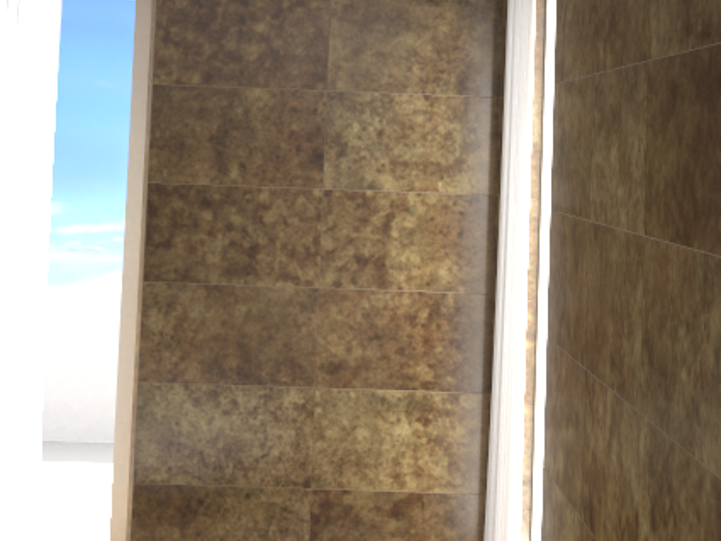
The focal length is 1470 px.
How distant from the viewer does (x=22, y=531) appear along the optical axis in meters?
5.36

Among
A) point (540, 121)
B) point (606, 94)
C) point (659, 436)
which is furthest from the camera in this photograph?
point (540, 121)

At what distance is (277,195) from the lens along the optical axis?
211 inches

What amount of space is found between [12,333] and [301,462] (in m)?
1.13

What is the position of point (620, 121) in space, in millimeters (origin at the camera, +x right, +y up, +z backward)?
(578, 333, -3250)

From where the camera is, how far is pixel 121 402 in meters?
5.50

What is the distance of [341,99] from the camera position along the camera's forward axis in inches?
210

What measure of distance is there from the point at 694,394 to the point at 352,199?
285cm

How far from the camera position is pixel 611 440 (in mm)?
3314

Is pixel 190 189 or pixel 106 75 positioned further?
pixel 106 75

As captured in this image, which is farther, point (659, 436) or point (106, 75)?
point (106, 75)

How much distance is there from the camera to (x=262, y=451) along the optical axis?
5.42 m

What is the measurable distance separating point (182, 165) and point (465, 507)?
1600 mm

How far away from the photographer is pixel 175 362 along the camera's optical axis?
5.39 meters

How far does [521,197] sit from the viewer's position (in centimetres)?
448

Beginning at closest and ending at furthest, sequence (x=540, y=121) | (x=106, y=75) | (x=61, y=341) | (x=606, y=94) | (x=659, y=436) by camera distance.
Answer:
(x=659, y=436)
(x=606, y=94)
(x=540, y=121)
(x=61, y=341)
(x=106, y=75)

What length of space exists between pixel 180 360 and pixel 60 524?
1329 mm

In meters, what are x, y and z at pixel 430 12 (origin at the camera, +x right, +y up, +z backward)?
(0.26, 0.94, -5.31)

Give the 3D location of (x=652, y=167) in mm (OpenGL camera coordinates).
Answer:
(585, 209, -2941)

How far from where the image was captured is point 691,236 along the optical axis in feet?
8.66

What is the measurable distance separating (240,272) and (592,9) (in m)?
2.16

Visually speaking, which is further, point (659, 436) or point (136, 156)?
point (136, 156)

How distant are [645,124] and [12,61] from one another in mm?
2958
